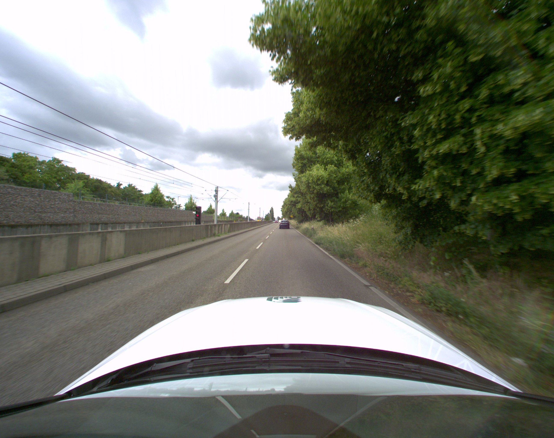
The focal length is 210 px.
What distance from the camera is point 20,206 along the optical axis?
1211 centimetres

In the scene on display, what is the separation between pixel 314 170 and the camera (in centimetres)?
1531

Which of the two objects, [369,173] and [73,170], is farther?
[73,170]

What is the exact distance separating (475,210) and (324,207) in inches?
545

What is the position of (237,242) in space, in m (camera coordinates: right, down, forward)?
(-3.01, 1.70, 14.48)

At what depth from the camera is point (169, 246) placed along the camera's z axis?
34.8ft

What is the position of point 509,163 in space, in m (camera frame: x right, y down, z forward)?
(3.19, -0.75, 2.90)

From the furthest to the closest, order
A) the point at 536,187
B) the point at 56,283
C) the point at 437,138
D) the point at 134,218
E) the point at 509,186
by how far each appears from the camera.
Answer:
the point at 134,218, the point at 56,283, the point at 437,138, the point at 509,186, the point at 536,187

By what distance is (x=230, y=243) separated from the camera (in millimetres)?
14071

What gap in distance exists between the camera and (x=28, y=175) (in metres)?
33.1

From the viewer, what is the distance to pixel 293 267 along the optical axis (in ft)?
21.4

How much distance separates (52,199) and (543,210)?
21.6 meters

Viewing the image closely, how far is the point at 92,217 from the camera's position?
1664cm

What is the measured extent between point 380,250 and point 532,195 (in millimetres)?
5802

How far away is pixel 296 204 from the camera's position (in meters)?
32.8

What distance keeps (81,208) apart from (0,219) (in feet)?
14.8

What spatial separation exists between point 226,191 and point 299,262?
89.5 ft

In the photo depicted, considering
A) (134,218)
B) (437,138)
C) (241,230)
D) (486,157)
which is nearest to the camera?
(486,157)

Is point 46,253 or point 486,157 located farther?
point 46,253

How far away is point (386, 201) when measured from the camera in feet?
22.1

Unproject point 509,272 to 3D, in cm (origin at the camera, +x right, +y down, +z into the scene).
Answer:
(429, 101, 389)

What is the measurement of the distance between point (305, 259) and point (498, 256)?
524cm

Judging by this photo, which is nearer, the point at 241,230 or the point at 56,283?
the point at 56,283
